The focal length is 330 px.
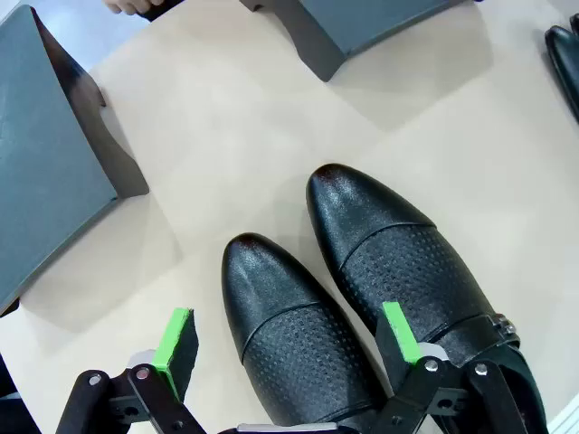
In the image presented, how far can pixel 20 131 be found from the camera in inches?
7.84

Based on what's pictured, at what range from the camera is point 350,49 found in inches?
8.23

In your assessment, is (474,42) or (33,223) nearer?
(33,223)

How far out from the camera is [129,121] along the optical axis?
11.25 inches

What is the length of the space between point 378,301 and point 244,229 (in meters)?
0.122

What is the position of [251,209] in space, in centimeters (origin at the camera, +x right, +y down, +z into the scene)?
(-3.0, -1.0, 26.3)

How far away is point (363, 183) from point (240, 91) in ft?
0.472

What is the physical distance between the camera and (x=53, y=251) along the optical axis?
0.211 meters

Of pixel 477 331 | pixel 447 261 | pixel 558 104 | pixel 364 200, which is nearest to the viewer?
pixel 477 331

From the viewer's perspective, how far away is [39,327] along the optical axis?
0.269 m

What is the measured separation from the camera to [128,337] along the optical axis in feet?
0.848

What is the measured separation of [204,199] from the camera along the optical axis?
0.879ft

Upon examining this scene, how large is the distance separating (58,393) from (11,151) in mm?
254

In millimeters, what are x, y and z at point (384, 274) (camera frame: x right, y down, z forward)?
(58, 32, 194)

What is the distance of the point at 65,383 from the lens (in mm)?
259

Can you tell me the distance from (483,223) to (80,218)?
31.9cm

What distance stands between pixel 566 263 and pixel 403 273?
0.644ft

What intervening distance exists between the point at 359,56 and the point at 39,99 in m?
0.283

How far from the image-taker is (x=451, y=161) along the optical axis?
0.252m

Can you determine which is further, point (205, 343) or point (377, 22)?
point (205, 343)

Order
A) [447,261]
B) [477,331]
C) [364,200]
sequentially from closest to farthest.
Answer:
[477,331] < [447,261] < [364,200]

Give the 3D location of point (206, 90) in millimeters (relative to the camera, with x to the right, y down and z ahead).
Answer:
(-76, -122, 282)
